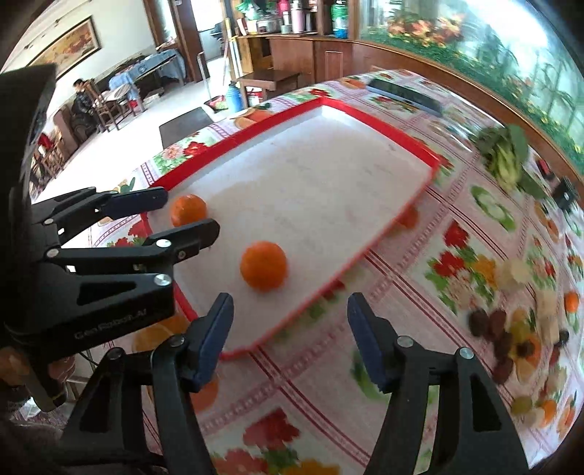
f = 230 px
Operator: Which of the cloth @ (305, 383) and the tray @ (319, 178) is the camera farther from?
Robot: The tray
Operator: Would the orange @ (264, 264) go between two walls 2 centimetres apart?
Robot: No
Operator: Estimate depth: the orange @ (264, 264). No need to be exact. Don't use digits.
Robot: Sixteen centimetres
